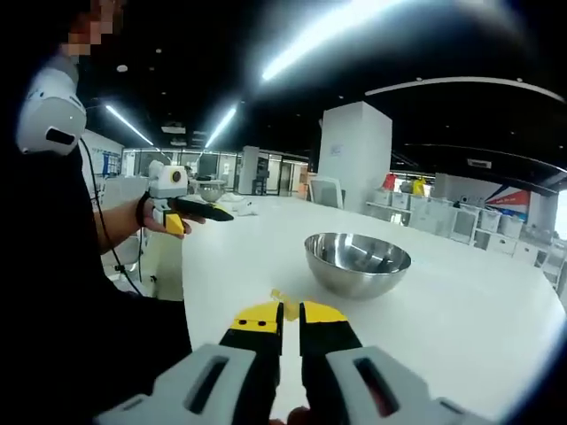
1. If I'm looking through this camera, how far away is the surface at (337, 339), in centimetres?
6.5 cm
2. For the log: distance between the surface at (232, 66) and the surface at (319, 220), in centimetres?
298.4 cm
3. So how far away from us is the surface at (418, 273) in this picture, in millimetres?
406 mm
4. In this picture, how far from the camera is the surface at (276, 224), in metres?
0.825 m
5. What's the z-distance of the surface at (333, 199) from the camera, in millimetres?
1624 mm
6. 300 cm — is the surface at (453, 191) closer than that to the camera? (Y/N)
N
